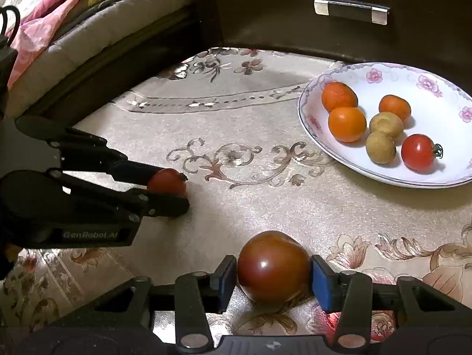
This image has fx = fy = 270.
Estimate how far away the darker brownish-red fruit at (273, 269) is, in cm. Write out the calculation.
Actual span ≈ 3.5 cm
Endpoints: (273, 230), (273, 303)
Span in the image = 303 - 230 = 73 px
Depth = focal length * actual span / span in the image = 270 * 3.5 / 73 = 12.9 cm
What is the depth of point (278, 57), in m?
0.343
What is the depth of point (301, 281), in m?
0.122
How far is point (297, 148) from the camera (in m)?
0.237
